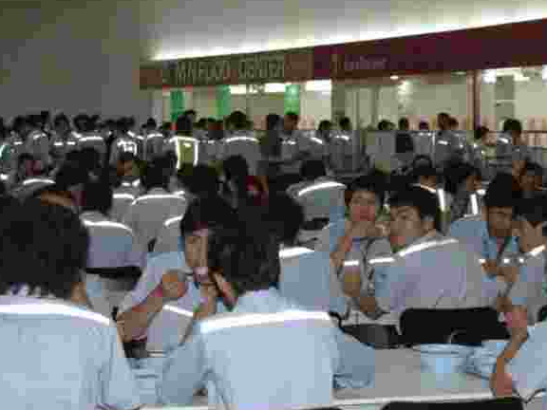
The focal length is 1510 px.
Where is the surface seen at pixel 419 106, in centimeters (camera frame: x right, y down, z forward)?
(181, -122, 1875)

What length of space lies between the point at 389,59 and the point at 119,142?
348 centimetres

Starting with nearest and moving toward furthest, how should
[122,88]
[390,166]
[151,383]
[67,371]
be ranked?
[67,371], [151,383], [390,166], [122,88]

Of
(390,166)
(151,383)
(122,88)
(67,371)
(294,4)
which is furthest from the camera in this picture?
(122,88)

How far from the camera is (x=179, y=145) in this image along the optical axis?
55.2 feet

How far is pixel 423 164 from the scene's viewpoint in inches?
417

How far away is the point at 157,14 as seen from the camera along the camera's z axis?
25855 mm

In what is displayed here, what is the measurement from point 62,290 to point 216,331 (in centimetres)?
54

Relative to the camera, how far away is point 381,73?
18771 mm

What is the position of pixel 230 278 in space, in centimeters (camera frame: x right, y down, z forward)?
(-11, 19, 393)

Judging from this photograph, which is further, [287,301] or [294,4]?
[294,4]

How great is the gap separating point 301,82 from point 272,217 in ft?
49.5

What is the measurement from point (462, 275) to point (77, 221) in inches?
132

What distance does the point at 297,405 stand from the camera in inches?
154

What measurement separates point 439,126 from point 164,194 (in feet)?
23.1

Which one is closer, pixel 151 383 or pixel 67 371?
pixel 67 371

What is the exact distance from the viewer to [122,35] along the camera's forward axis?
26983 mm

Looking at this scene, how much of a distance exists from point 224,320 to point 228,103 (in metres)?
19.6

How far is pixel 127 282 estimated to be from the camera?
7991 mm

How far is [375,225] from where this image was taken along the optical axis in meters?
7.39

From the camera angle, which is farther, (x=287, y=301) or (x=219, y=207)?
(x=219, y=207)

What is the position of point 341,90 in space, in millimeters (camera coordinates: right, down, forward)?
(921, -1553, 20492)

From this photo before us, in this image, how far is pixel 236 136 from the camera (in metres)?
17.3
